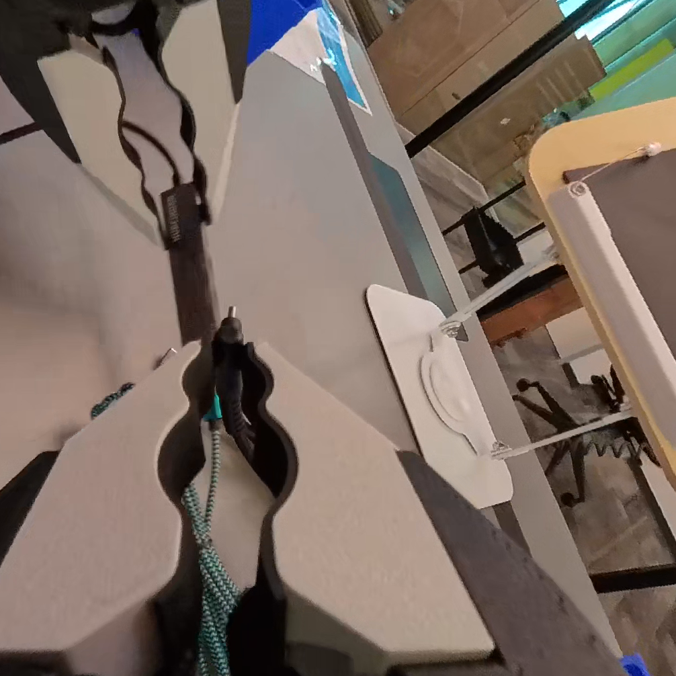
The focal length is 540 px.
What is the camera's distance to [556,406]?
3.00 meters

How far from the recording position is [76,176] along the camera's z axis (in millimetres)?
304

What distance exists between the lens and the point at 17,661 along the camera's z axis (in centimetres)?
5.2

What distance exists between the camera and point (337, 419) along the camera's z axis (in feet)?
0.34

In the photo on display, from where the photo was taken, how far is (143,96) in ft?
1.30

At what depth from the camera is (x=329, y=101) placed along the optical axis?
705mm

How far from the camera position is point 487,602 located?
0.233ft

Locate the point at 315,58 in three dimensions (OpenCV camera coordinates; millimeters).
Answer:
(-41, -340, 726)

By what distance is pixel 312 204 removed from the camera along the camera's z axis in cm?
53.6

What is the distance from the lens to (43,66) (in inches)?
7.45
